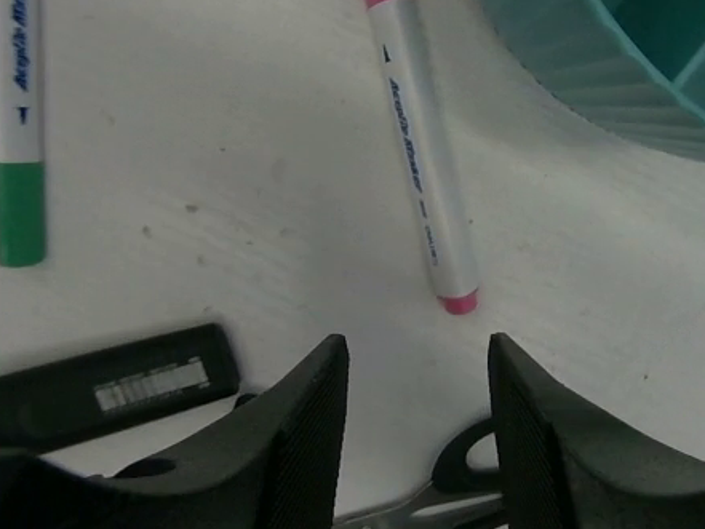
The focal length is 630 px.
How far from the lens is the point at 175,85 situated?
0.608 ft

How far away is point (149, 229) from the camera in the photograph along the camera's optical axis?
196mm

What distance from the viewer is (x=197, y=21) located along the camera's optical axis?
181 mm

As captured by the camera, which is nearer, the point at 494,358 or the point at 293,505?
the point at 293,505

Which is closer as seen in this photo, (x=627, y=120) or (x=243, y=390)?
(x=627, y=120)

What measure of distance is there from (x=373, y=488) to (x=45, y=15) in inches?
6.86

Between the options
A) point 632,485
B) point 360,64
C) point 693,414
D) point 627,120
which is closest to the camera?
point 632,485

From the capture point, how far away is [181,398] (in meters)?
0.196

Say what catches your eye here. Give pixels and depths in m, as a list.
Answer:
- pink-tipped pen (414, 146): 0.182 m
- scissors (443, 501): 0.211 m

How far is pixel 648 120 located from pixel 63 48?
0.158 m

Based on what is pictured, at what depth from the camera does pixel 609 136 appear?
183mm

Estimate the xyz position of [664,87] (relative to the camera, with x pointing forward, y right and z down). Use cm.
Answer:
(8.9, 4.6, -2.7)

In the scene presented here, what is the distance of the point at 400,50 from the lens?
0.175 meters

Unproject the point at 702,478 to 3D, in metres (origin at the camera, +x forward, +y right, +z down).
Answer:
(0.065, 0.038, 0.023)

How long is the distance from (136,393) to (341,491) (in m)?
0.074

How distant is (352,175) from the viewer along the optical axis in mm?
189

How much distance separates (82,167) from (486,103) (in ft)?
0.394

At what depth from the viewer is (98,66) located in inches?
7.30
